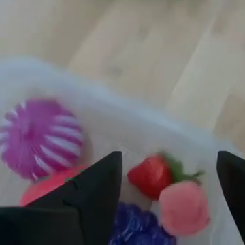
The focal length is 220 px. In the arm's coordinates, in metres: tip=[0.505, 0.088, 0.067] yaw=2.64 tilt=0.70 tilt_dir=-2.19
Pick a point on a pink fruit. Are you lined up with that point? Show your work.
Pink fruit: at (183, 208)
Going straight down, the gripper lands at: (161, 173)
Gap right in the picture ≈ 0.011 m
Gap up in the picture ≈ -0.022 m
Picture right, in the arm's axes = (cos(yaw), sin(yaw)) = (cos(2.64), sin(2.64)) = (-0.877, 0.481)
Picture up, in the arm's axes = (-sin(yaw), cos(yaw)) = (-0.481, -0.877)
Move = gap right × picture right + gap up × picture up = 0.011 × (-0.877, 0.481) + (-0.022) × (-0.481, -0.877) = (0.001, 0.025) m
Goal = tip + move = (0.505, 0.088) + (0.001, 0.025) = (0.506, 0.113) m
Length of the move = √(0.001² + 0.025²) = 0.025 m
Lined up (within 0.02 m)? 0.025 ≥ 0.02, so no
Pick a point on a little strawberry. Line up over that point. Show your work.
Little strawberry: at (152, 175)
Going straight down, the gripper lands at: (161, 173)
Gap right in the picture ≈ -0.006 m
Gap up in the picture ≈ -0.001 m
Picture right, in the arm's axes = (cos(yaw), sin(yaw)) = (cos(2.64), sin(2.64)) = (-0.877, 0.481)
Picture up, in the arm's axes = (-sin(yaw), cos(yaw)) = (-0.481, -0.877)
Move = gap right × picture right + gap up × picture up = -0.006 × (-0.877, 0.481) + (-0.001) × (-0.481, -0.877) = (0.006, -0.002) m
Goal = tip + move = (0.505, 0.088) + (0.006, -0.002) = (0.511, 0.086) m
Length of the move = √(0.006² + (-0.002)²) = 0.006 m
Already lined up (within 0.02 m)? 0.006 < 0.02, so yes
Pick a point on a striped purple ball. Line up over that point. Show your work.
Striped purple ball: at (41, 138)
Going straight down, the gripper lands at: (161, 173)
Gap right in the picture ≈ -0.075 m
Gap up in the picture ≈ 0.018 m
Picture right, in the arm's axes = (cos(yaw), sin(yaw)) = (cos(2.64), sin(2.64)) = (-0.877, 0.481)
Picture up, in the arm's axes = (-sin(yaw), cos(yaw)) = (-0.481, -0.877)
Move = gap right × picture right + gap up × picture up = -0.075 × (-0.877, 0.481) + 0.018 × (-0.481, -0.877) = (0.057, -0.052) m
Goal = tip + move = (0.505, 0.088) + (0.057, -0.052) = (0.562, 0.036) m
Length of the move = √(0.057² + (-0.052)²) = 0.077 m
Already lined up (within 0.02 m)? 0.077 ≥ 0.02, so no
